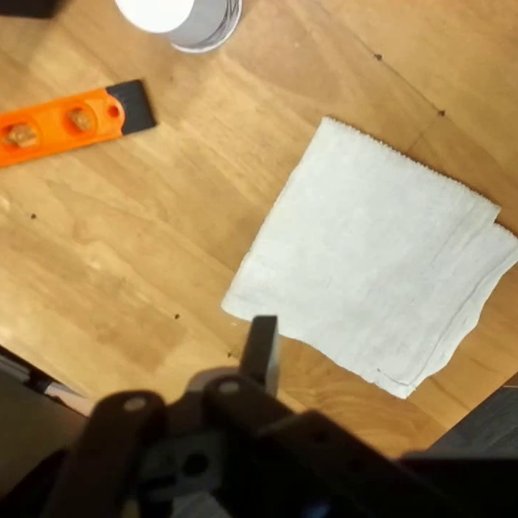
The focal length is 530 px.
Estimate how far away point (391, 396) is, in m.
0.546
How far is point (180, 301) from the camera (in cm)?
51.7
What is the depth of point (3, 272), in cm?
51.4
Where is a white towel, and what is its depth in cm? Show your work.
Location: (378, 260)
Opposite edges: (271, 210), (478, 317)
Size in pixels = sqrt((478 - 271)^2 + (317 - 210)^2) = 233 px
True size: about 21.5 cm
Depth = focal length * true size / size in pixels = 530 * 21.5 / 233 = 48.9 cm
